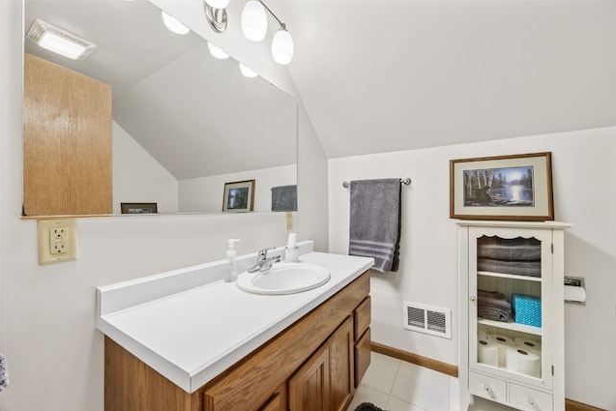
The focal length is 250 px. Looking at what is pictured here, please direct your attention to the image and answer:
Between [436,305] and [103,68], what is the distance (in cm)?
209

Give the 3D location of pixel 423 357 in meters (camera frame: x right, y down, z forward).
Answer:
(0.80, 1.05, 1.75)

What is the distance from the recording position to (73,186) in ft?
2.46

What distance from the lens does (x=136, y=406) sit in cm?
69

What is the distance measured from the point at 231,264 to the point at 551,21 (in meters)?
1.70

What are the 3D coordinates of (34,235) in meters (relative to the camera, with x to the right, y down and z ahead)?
(-0.73, 0.08, 0.67)

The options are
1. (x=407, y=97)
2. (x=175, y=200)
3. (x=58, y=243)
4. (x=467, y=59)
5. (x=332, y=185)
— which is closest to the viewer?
(x=58, y=243)

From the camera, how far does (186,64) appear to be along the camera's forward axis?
3.62 ft

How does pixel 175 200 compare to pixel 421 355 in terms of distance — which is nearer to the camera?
pixel 175 200

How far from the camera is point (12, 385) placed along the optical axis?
64 centimetres

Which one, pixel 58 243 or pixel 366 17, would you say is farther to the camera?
pixel 366 17

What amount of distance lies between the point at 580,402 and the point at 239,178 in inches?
84.5

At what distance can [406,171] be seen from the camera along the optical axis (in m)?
1.77

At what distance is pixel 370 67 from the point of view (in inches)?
56.6

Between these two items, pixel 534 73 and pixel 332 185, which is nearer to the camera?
pixel 534 73

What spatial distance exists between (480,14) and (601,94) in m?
0.70

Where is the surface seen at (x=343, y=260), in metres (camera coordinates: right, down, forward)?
(0.21, 0.33, 1.50)

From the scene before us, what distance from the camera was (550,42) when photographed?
1106 mm

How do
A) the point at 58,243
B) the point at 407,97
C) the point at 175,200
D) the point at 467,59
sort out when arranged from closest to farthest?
the point at 58,243 → the point at 175,200 → the point at 467,59 → the point at 407,97

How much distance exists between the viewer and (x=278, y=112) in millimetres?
1591

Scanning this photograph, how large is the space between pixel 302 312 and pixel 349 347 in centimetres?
56

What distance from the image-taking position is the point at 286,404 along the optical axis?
2.61 ft

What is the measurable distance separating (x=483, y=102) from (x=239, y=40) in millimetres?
1346
